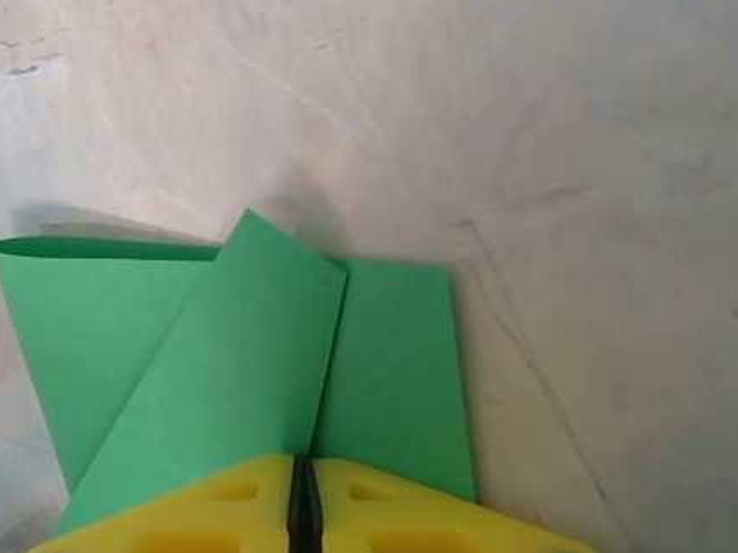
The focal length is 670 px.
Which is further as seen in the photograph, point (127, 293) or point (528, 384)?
point (127, 293)

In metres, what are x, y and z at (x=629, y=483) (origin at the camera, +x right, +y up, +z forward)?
(0.025, -0.020, 0.068)

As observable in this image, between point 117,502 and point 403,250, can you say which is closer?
point 403,250

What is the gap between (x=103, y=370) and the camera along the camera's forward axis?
11.5 centimetres

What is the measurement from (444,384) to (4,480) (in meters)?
0.15

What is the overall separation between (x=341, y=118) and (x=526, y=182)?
2.1 cm

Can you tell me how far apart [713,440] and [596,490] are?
0.043ft

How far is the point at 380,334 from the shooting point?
77 millimetres

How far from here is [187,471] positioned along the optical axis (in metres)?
0.11

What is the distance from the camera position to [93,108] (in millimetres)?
96

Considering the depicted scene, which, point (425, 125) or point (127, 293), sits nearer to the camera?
point (425, 125)

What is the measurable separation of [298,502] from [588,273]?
0.04 metres

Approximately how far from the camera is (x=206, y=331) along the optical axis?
9.4 centimetres

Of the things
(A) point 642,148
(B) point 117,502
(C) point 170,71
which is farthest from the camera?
(B) point 117,502

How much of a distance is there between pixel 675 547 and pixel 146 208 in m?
0.08

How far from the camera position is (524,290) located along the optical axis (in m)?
0.07

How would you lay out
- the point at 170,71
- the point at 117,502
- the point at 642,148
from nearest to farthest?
the point at 642,148 < the point at 170,71 < the point at 117,502

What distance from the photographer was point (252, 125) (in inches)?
3.13

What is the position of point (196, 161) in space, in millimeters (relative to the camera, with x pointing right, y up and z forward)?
(-23, 15, 88)

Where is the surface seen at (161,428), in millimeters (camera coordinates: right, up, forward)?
(-34, -25, 108)

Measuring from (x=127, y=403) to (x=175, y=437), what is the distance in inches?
0.47

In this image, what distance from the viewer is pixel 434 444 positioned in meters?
0.08

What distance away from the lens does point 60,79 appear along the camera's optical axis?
0.324 feet
